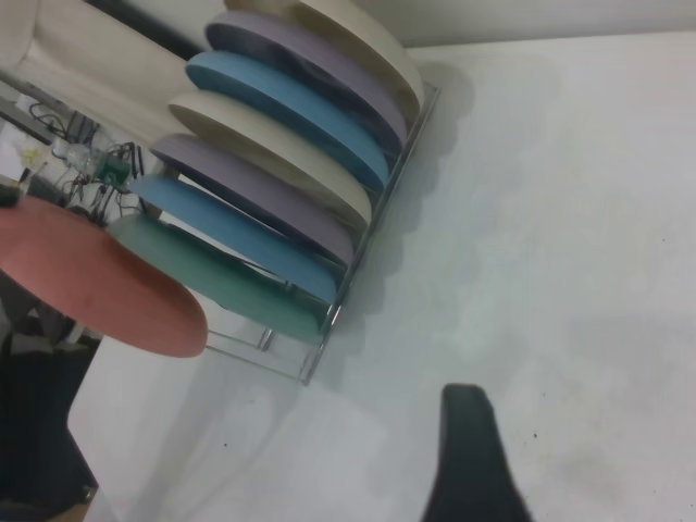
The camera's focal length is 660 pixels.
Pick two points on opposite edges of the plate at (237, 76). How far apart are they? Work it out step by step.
Actual size ≈ 16.5 cm
Edge pixels: (198, 55), (388, 167)
Size in the image = √((388 - 198)² + (167 - 55)²) = 221 px
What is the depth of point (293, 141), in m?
0.469
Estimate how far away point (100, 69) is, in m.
0.906
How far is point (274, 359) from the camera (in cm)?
64.6
